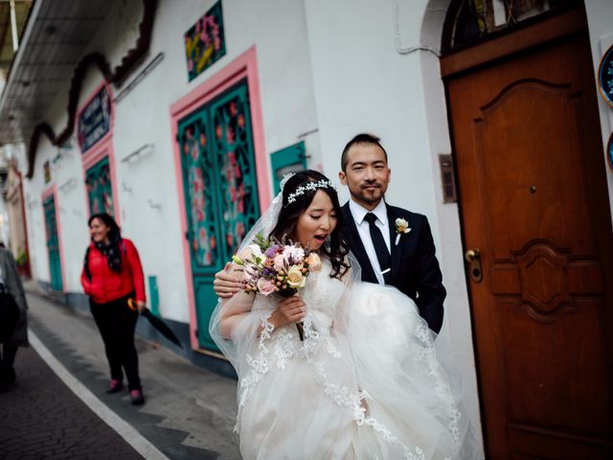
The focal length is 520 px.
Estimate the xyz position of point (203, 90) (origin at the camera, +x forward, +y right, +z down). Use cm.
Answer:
(629, -124, -168)

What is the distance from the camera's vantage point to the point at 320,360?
2.21 metres

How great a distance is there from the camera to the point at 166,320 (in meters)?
7.91

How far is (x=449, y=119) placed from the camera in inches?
147

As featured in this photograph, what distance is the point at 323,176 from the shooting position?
2432 millimetres

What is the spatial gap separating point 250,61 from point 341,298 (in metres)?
3.74

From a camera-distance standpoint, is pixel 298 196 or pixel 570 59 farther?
pixel 570 59

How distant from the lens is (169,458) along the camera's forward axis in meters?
3.94

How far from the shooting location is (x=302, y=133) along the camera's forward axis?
471 centimetres

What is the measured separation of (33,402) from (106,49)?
254 inches

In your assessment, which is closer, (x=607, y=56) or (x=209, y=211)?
(x=607, y=56)

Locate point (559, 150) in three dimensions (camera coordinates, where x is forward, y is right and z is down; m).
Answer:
(3.12, 1.52, -0.47)

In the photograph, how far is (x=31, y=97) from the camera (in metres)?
13.1

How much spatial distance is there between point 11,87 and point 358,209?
12.0 metres

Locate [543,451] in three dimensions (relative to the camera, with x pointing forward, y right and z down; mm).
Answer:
(3346, 1521, 1423)

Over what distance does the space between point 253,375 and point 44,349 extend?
7412mm

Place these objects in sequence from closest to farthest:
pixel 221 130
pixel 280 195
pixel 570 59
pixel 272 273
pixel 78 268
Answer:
pixel 272 273
pixel 280 195
pixel 570 59
pixel 221 130
pixel 78 268

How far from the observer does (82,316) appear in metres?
12.2

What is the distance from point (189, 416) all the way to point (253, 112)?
3.08m

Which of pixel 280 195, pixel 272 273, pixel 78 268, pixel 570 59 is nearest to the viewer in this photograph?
pixel 272 273

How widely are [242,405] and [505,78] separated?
102 inches

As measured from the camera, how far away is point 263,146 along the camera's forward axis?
5.34 metres

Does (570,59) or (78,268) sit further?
(78,268)
